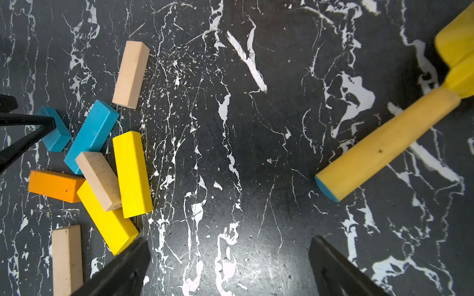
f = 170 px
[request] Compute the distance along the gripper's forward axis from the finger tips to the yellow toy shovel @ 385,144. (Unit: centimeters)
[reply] 4.7 centimeters.
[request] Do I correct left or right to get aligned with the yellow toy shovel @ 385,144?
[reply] Right.
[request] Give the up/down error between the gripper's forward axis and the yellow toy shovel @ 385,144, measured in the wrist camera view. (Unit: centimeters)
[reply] 3.8 centimeters up.
